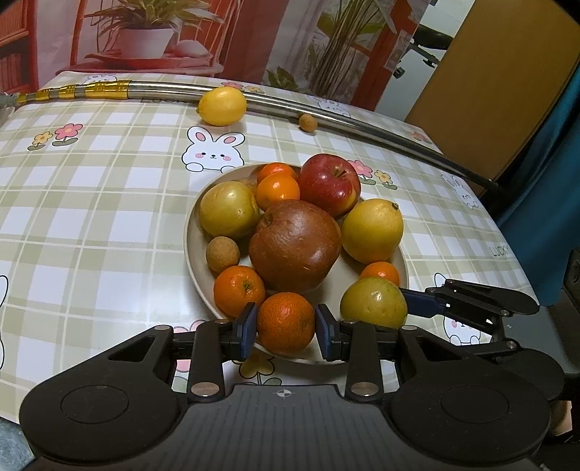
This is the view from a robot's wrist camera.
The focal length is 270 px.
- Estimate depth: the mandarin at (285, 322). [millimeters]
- 127 mm.
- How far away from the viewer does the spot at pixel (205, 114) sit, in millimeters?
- 290 mm.
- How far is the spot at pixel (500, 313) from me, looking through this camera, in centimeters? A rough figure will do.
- 13 cm.
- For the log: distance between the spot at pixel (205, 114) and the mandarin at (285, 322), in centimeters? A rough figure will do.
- 27 cm.
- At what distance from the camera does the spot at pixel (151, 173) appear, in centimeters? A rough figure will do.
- 23 cm.
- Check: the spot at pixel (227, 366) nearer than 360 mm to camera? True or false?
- True.
